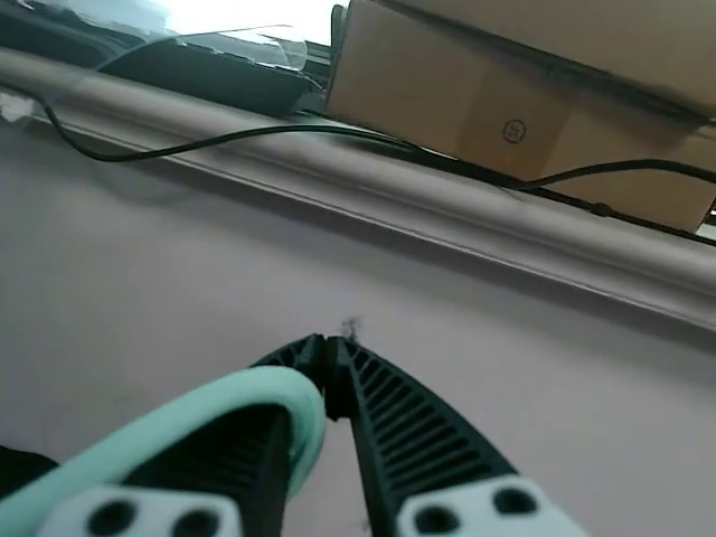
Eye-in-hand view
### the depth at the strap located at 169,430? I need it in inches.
I'd estimate 3.5in.

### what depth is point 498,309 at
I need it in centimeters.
Maybe 26.7cm.

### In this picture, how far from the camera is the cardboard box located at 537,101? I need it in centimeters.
Roughly 22.6cm from the viewpoint.

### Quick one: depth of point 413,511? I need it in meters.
Approximately 0.075m.

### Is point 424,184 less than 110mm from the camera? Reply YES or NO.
NO

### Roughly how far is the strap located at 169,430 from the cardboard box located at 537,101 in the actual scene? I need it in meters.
0.204m or so.

